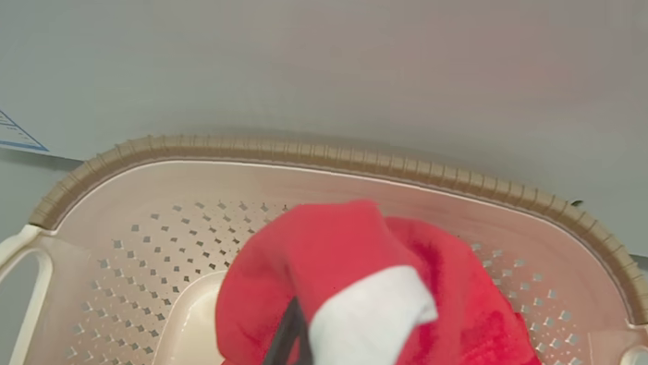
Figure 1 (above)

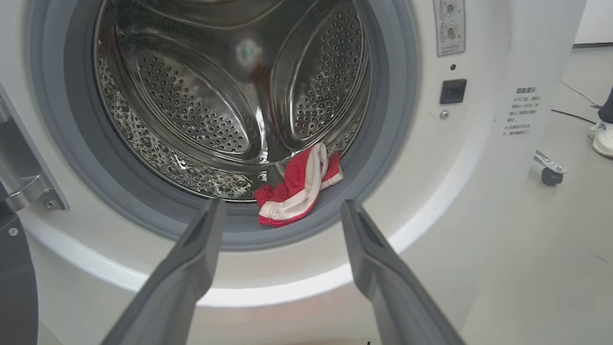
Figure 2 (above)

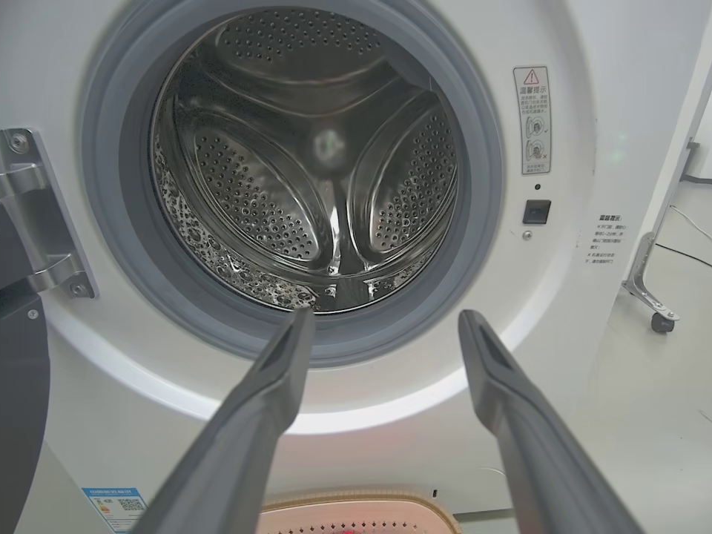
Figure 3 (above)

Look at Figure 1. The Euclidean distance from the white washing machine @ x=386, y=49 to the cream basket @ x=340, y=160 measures 5.6 cm.
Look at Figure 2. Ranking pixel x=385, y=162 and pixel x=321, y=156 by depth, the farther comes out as pixel x=321, y=156.
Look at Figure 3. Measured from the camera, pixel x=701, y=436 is 60.1 cm away.
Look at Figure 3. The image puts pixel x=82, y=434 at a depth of 37.3 cm.
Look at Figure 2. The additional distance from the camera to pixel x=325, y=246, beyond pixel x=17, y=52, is 15.1 cm.
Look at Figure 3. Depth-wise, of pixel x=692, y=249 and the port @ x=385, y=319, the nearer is the port @ x=385, y=319.
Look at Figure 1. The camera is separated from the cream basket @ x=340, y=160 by 21.9 cm.
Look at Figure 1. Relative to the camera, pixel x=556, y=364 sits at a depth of 22.5 cm.
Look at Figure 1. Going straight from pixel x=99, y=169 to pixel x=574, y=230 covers 22.3 cm.
